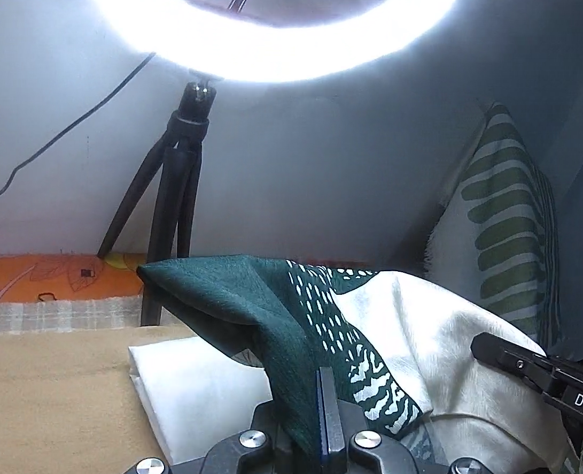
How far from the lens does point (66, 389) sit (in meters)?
0.17

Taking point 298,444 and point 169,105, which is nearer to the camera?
point 298,444

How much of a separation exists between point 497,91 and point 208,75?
0.54m

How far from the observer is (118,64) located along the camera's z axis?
224 mm

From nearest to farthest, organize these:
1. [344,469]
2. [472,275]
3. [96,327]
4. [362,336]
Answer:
[344,469], [362,336], [96,327], [472,275]

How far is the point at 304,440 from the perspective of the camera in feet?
0.26

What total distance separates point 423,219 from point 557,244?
1.363 feet

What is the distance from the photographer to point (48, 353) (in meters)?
0.19

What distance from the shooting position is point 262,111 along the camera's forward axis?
328mm

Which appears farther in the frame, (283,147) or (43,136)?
(283,147)

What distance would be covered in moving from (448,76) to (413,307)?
411mm

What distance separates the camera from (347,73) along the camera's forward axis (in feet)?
1.13

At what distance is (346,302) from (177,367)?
124 mm

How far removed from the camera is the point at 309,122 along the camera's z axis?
36.4cm

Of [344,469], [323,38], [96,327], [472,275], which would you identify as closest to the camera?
[344,469]

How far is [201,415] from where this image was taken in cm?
17.1

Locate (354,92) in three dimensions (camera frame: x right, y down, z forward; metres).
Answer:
(0.073, -0.177, 0.366)

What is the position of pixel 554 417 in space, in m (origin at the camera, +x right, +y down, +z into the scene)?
(0.146, 0.092, 0.115)

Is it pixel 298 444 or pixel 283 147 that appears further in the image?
pixel 283 147

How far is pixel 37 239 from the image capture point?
0.26 metres

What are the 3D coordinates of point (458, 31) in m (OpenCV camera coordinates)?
(0.235, -0.313, 0.367)

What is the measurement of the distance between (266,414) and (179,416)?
10.8cm

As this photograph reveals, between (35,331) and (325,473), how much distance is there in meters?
0.26
